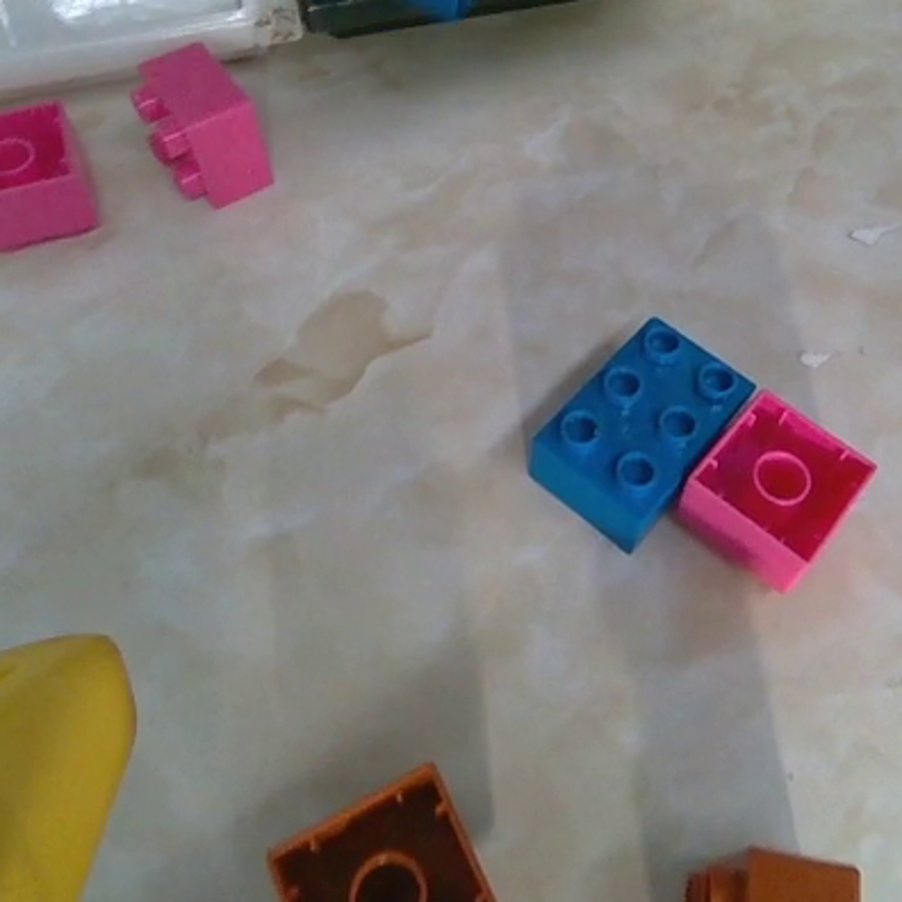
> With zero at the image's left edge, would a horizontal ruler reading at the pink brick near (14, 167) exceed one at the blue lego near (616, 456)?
No
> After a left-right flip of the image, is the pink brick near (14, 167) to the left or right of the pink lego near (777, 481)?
Right
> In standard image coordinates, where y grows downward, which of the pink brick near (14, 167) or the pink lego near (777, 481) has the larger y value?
The pink lego
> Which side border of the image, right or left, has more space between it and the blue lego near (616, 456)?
Left
